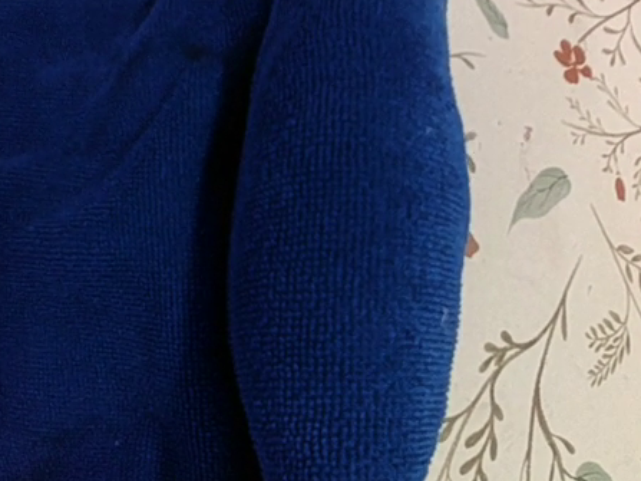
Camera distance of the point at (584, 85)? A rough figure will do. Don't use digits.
One hundred fifty-three millimetres.
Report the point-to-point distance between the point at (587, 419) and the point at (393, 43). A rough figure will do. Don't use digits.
One hundred twenty-seven millimetres.
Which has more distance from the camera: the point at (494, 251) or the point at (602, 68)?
The point at (602, 68).
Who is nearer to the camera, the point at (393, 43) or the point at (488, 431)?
The point at (393, 43).
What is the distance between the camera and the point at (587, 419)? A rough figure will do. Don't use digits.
One hundred thirty-two millimetres.
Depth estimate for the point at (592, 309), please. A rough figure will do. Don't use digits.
One hundred thirty-eight millimetres.
